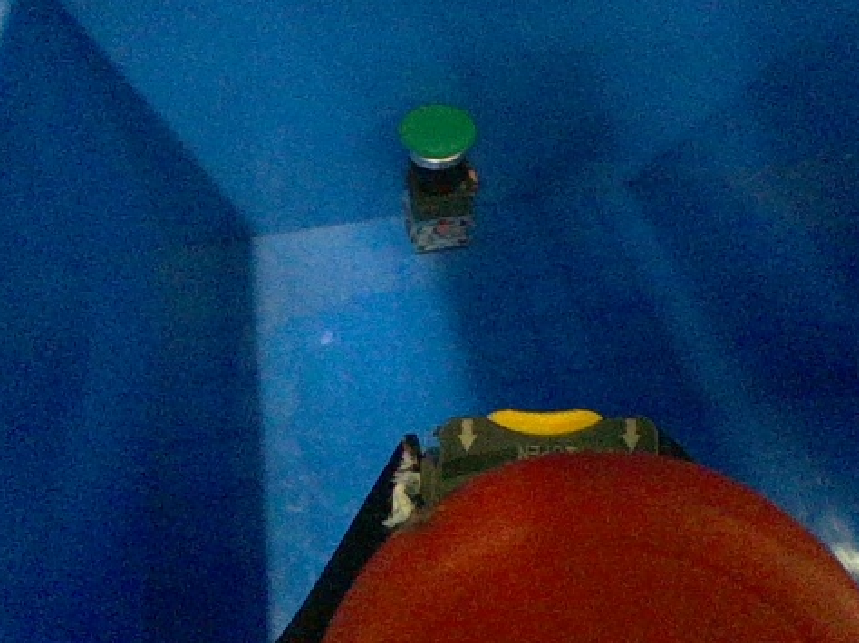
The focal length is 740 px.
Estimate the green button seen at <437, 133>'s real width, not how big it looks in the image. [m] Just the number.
0.036

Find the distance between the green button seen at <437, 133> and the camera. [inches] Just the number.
14.1

